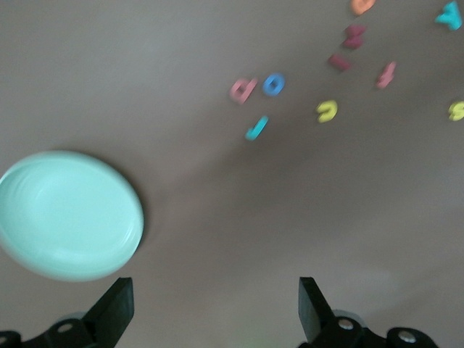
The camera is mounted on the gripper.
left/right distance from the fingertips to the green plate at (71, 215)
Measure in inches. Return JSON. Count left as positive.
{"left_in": 9.1}

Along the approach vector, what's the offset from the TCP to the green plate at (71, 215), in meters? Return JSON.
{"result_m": 0.249}

